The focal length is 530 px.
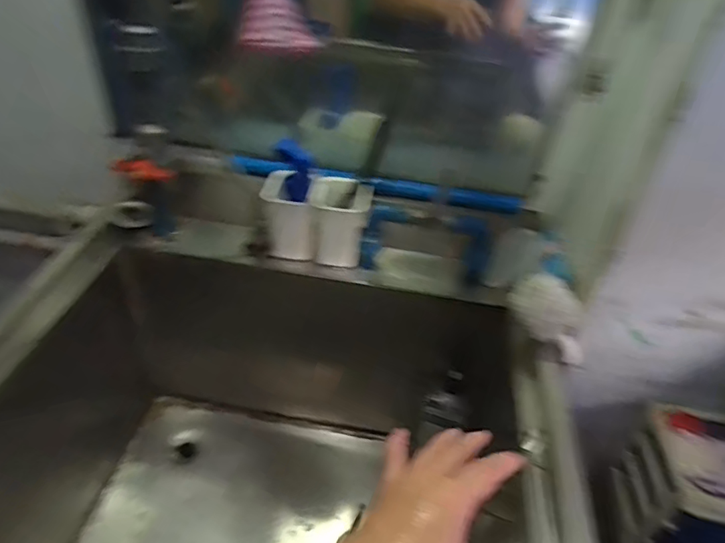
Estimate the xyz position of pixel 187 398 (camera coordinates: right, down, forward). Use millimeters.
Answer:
(-360, 259, 1070)

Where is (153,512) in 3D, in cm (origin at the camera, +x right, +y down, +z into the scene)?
(-35.8, 41.3, 89.4)

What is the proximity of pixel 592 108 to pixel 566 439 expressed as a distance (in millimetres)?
450

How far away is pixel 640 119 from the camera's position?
57.7 centimetres

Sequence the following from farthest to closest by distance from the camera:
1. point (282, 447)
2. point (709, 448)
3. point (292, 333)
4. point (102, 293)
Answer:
point (292, 333) > point (282, 447) > point (102, 293) > point (709, 448)

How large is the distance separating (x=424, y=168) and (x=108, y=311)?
0.536m

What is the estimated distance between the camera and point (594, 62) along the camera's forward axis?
67.5 centimetres

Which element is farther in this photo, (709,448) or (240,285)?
(240,285)

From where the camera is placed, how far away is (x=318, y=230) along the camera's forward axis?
781 millimetres

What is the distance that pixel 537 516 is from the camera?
1.762 ft

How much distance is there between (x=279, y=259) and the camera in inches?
32.18

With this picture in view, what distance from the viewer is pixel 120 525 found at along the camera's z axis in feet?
2.840

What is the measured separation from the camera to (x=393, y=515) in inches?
13.20

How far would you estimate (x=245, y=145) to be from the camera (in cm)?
111.5

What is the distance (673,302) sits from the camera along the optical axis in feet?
2.168

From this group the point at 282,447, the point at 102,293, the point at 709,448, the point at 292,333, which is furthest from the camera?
the point at 292,333

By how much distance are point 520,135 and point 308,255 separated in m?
0.386

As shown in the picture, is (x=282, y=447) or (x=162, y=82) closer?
(x=162, y=82)

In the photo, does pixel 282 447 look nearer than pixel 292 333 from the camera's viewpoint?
Yes

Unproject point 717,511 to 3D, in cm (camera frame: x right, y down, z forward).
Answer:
(41.2, 27.9, 61.7)

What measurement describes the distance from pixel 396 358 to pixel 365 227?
582mm

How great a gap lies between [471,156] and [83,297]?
627 millimetres

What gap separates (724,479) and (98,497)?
93.9 centimetres
